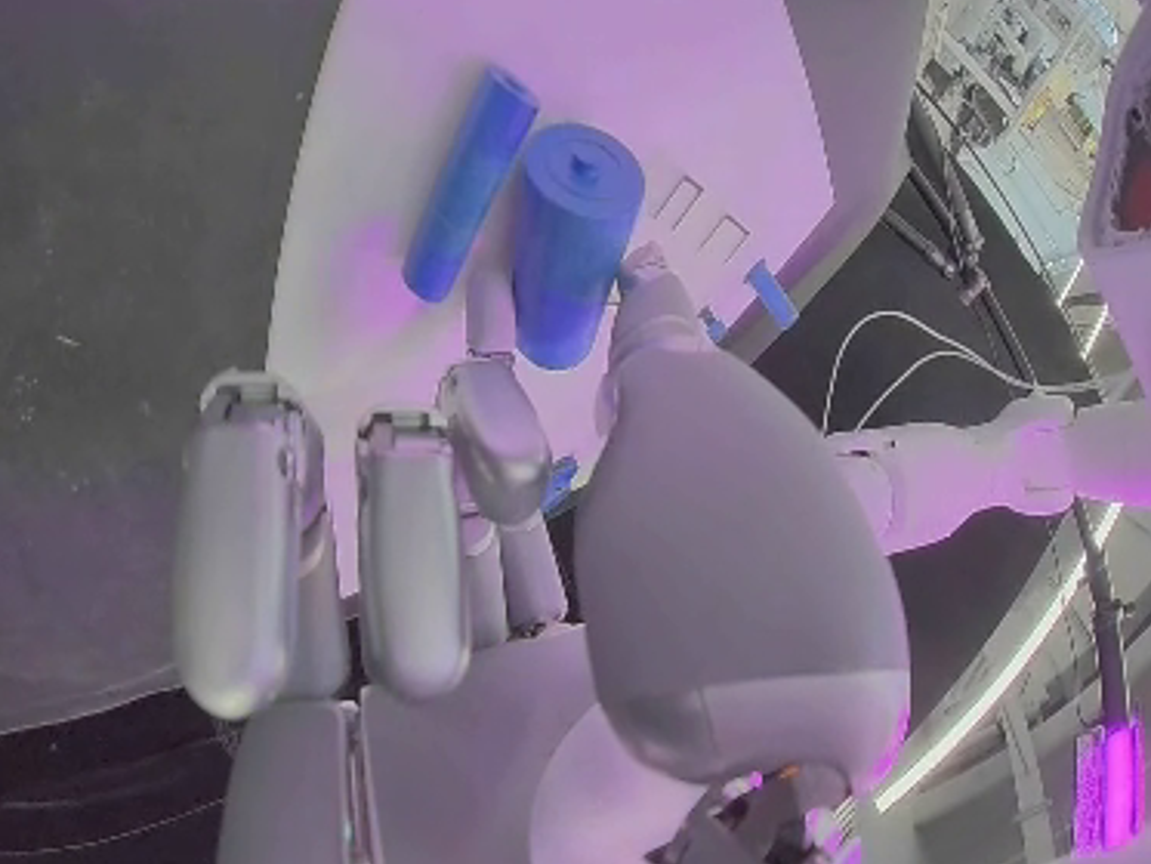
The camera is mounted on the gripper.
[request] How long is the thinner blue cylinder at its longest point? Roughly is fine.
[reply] Approximately 5 cm.
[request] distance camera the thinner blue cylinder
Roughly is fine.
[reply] The camera is 9 cm from the thinner blue cylinder.
